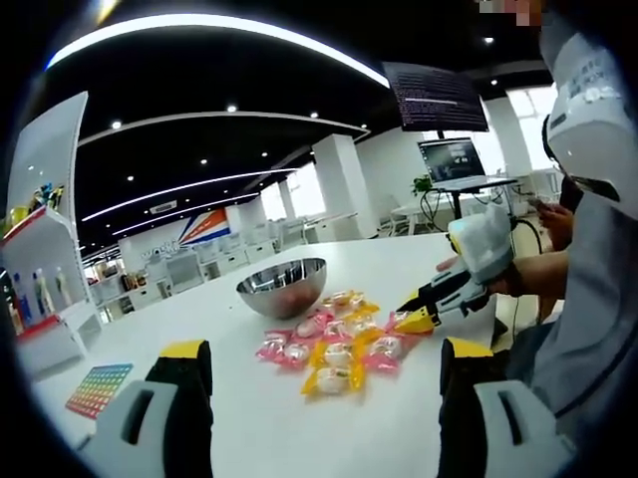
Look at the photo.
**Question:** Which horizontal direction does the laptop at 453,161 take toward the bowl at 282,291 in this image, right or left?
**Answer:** left

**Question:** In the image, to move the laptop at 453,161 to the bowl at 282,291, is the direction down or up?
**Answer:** down

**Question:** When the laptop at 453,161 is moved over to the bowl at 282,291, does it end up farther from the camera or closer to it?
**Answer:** closer

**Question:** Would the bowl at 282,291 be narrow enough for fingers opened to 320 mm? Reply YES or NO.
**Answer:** YES

